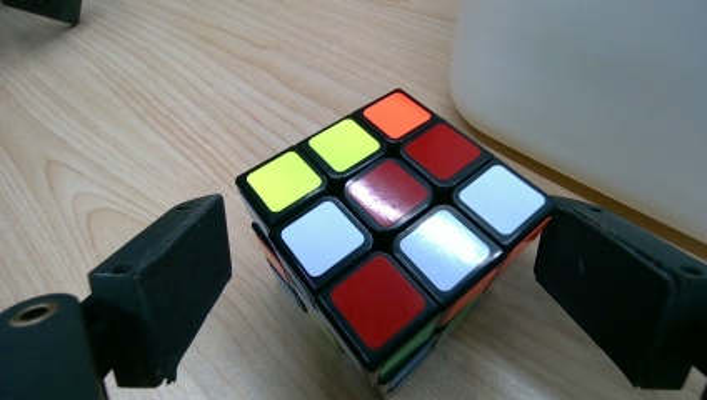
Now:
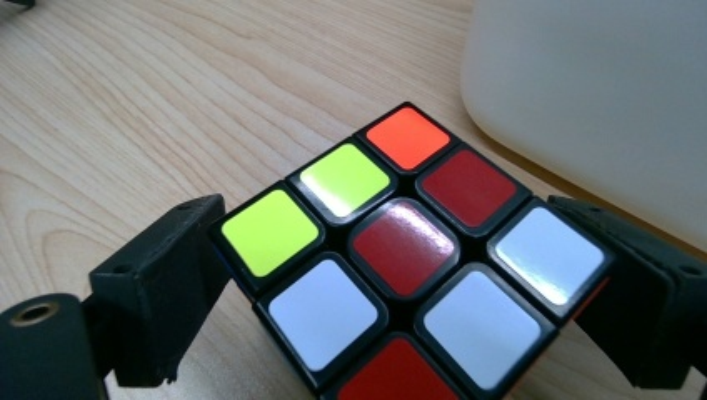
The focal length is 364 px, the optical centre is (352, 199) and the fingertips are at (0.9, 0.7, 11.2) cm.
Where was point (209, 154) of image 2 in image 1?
[228, 145]
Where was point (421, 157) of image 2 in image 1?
[406, 129]
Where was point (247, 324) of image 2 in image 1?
[260, 284]
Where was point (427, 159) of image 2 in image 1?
[411, 131]
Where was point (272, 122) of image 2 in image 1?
[284, 119]
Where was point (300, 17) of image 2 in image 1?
[310, 29]
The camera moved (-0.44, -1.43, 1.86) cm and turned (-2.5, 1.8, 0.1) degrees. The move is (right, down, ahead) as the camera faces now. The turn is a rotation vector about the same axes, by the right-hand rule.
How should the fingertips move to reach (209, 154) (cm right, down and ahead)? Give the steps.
Same point in image 1: (228, 145)
Lens distortion: small
With the camera's turn undone = (228, 145) rotated by (2.5, -1.8, -0.1) degrees = (214, 128)
Parallax in y = 128 - 154 = -26 px
Pixels from centre = 128 - 199 = -71 px
Depth = (focal length * move down - pixels from centre * move ahead) / parallax = (364 * (-1.43) - (-71) * 1.86) / (-26) = (-520.52 - (-132.06)) / (-26) = -388.46 / (-26) = 14.9 cm
Right of the camera = (x - centre x) * depth / focal length = (209 - 352) * 14.9 / 364 = -5.9 cm
Down from the camera = (y - centre y) * depth / focal length = (154 - 199) * 14.9 / 364 = -1.8 cm
Offset = (right, down, depth) - fingertips = (-5.9, -1.8, 14.9) - (0.9, 0.7, 11.2) = (-6.8, -2.5, 3.7) cm
Is that point where the fingertips would close? no
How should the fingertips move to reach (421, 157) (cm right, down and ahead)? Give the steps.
Same point in image 1: (406, 129)
Lens distortion: small
With the camera's turn undone = (406, 129) rotated by (2.5, -1.8, -0.1) degrees = (395, 113)
Parallax in y = 113 - 157 = -44 px
Pixels from centre = 113 - 199 = -86 px
Depth = (focal length * move down - pixels from centre * move ahead) / parallax = (364 * (-1.43) - (-86) * 1.86) / (-44) = (-520.52 - (-159.96)) / (-44) = -360.56 / (-44) = 8.2 cm
Right of the camera = (x - centre x) * depth / focal length = (421 - 352) * 8.2 / 364 = 1.6 cm
Down from the camera = (y - centre y) * depth / focal length = (157 - 199) * 8.2 / 364 = -0.9 cm
Offset = (right, down, depth) - fingertips = (1.6, -0.9, 8.2) - (0.9, 0.7, 11.2) = (0.7, -1.6, -3.0) cm
Is that point where the fingertips would close? no
